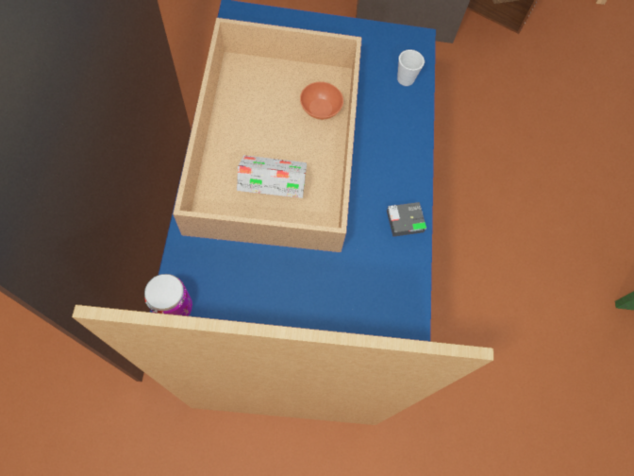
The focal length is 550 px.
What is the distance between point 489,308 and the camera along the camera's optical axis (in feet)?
7.53

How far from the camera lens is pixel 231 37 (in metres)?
1.57

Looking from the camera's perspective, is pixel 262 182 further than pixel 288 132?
No

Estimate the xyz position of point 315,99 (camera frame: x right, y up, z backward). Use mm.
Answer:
(-3, 394, -1578)

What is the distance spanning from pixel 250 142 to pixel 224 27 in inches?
12.98

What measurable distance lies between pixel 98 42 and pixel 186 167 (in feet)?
1.23

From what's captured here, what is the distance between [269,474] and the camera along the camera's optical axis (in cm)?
200.1

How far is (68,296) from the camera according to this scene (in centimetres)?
136.3

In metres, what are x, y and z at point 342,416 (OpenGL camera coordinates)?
(0.086, -0.610, -1.894)

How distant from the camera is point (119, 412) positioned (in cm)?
205.9

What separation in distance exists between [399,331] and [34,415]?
1.46 metres

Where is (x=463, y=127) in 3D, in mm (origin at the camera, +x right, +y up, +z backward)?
(714, 540, -2655)

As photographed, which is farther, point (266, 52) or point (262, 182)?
point (266, 52)

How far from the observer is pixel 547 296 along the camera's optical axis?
2.33 metres

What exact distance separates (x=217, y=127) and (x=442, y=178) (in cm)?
132.2

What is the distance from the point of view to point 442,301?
2296 mm

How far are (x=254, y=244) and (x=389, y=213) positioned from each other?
35.6 centimetres

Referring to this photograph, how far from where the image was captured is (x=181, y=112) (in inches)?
87.52

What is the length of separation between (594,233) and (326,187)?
62.87 inches

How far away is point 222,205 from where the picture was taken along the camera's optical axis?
1435 mm
